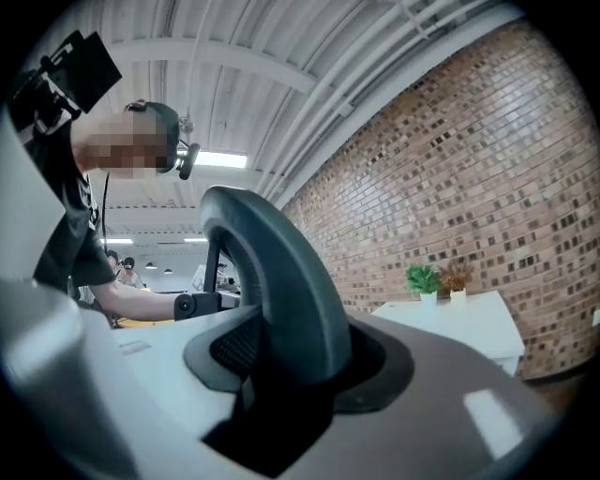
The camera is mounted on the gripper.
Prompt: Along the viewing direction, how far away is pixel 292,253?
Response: Around 67 millimeters.

